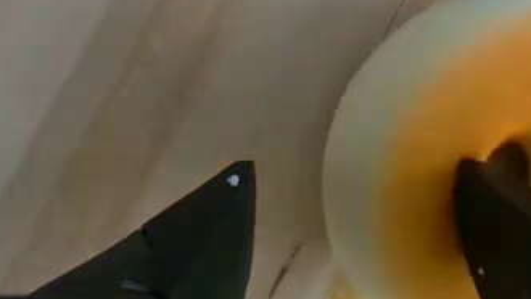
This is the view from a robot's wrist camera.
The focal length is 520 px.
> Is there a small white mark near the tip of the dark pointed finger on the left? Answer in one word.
Yes
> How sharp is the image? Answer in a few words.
Blurry and soft
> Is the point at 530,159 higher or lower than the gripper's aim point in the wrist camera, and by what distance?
Just 0.5 cm up.
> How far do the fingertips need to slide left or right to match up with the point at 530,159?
3.5 cm to the right.
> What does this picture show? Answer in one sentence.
A close-up view of two dark gripper fingers over a pale wood-look surface, with one of them at a rounded object that is orange-yellow with a pale rim.
